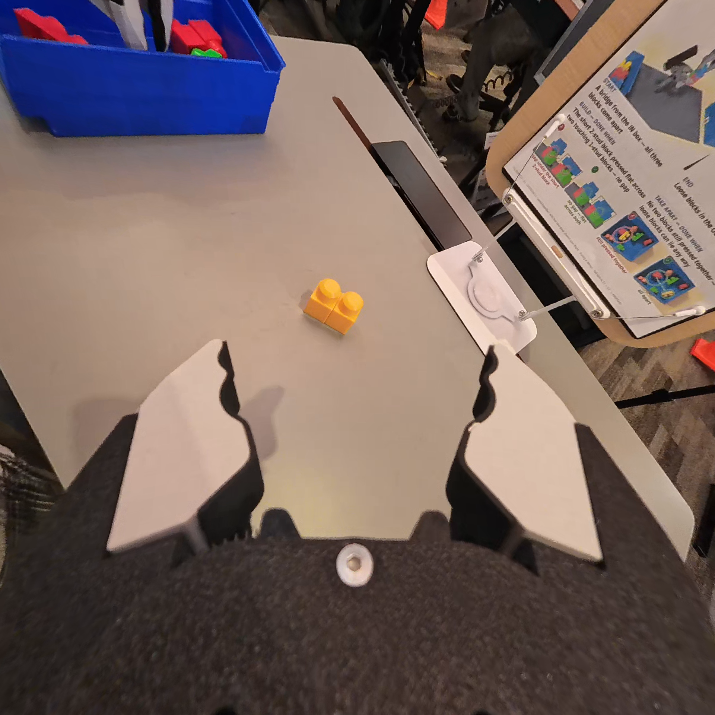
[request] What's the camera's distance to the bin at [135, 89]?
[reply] The depth of the bin at [135, 89] is 13.4 in.
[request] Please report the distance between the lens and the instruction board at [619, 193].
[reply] The range from the camera to the instruction board at [619, 193] is 13.5 in.
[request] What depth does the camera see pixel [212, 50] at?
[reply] The depth at pixel [212, 50] is 17.7 in.
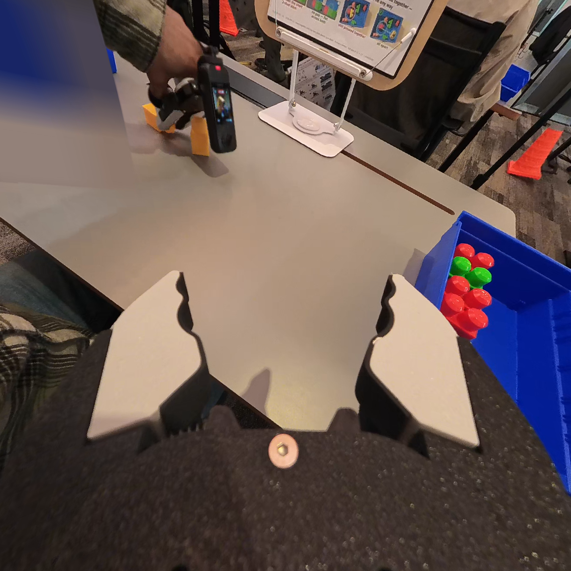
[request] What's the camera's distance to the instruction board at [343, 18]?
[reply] The depth of the instruction board at [343, 18] is 17.3 in.
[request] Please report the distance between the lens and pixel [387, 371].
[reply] The range from the camera to pixel [387, 371] is 2.8 in.
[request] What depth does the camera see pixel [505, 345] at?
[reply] The depth at pixel [505, 345] is 15.2 in.
